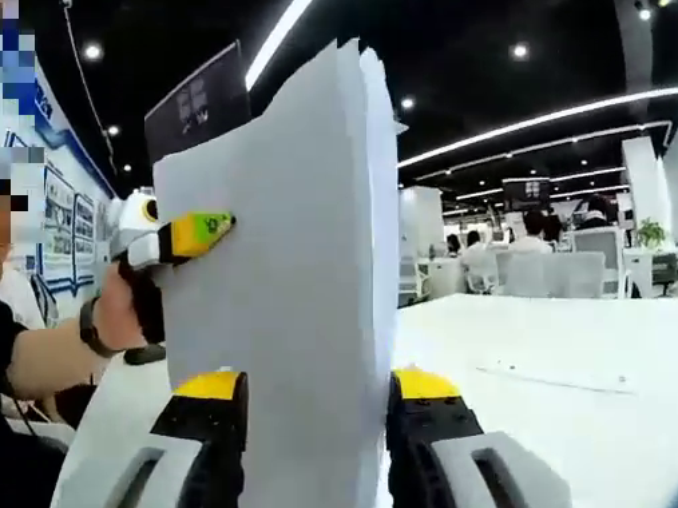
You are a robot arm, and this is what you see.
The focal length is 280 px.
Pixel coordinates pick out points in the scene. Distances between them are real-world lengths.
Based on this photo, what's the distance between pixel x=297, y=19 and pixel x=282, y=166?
My estimate is 205 cm.

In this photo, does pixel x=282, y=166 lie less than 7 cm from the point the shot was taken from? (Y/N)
N

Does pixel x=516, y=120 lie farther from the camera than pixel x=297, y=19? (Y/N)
Y

